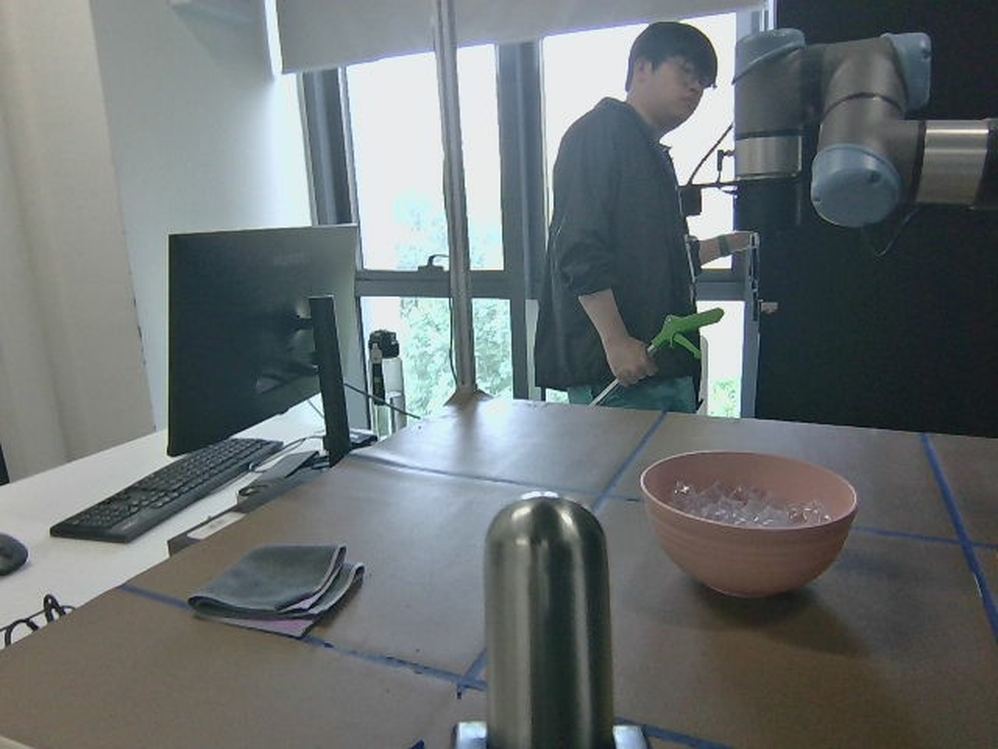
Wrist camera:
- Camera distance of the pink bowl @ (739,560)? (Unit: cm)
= 62.2
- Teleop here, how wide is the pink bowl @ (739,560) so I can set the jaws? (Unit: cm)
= 17.0
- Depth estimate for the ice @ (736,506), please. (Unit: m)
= 0.742
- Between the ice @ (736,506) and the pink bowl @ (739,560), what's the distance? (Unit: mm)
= 128
